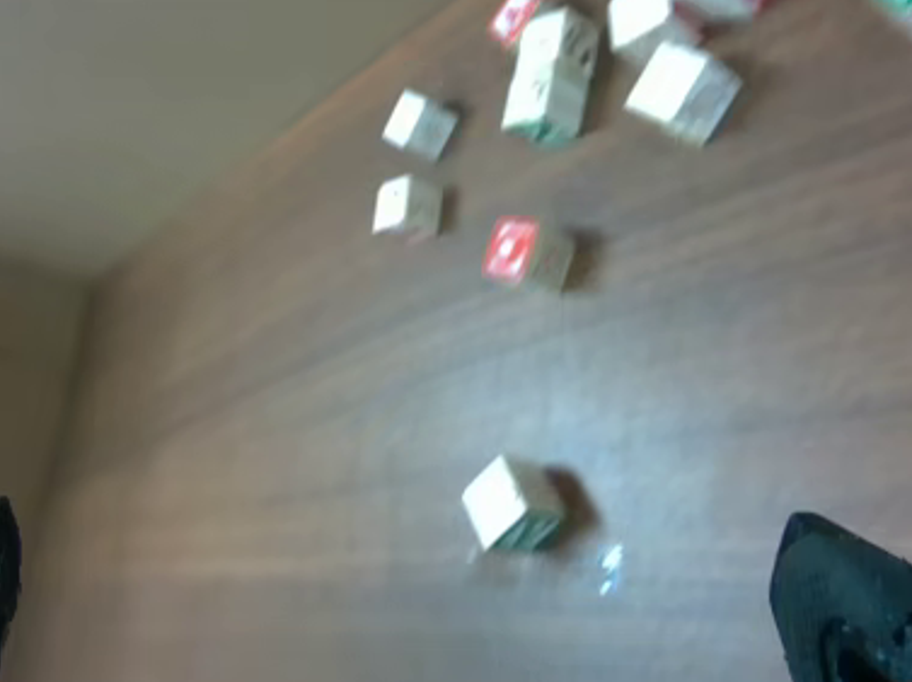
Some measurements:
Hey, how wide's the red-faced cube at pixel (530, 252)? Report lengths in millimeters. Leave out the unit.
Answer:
41
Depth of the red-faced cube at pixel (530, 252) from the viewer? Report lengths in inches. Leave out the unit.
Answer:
15
